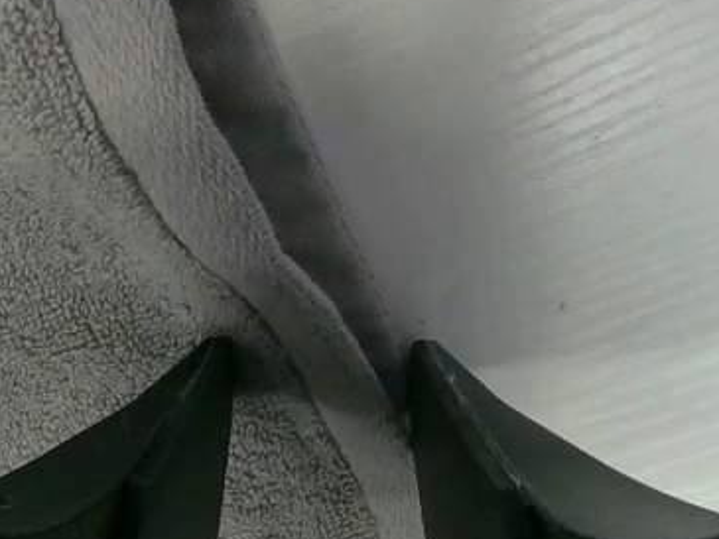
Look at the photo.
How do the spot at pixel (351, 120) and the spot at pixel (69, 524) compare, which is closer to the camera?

The spot at pixel (69, 524) is nearer.

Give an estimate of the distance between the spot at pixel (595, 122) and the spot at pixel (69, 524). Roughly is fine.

Roughly 4 in.

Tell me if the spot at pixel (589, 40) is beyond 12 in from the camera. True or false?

false

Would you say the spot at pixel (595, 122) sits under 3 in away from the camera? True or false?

false

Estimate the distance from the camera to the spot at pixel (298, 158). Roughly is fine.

That's 5 in.

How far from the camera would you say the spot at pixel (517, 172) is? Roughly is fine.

Estimated at 5 in.

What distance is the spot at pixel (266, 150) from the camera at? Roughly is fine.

Looks like 5 in.

